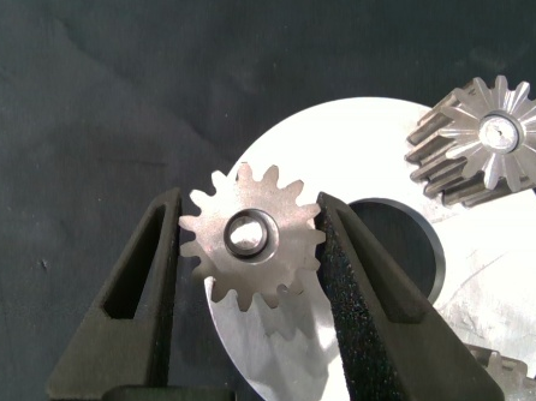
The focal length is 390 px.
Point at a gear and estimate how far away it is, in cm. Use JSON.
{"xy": [256, 240], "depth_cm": 11.4}
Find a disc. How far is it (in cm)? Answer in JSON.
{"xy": [339, 148], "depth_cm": 16.4}
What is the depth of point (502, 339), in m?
0.148
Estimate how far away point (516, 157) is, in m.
0.130
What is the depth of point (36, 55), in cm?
18.3
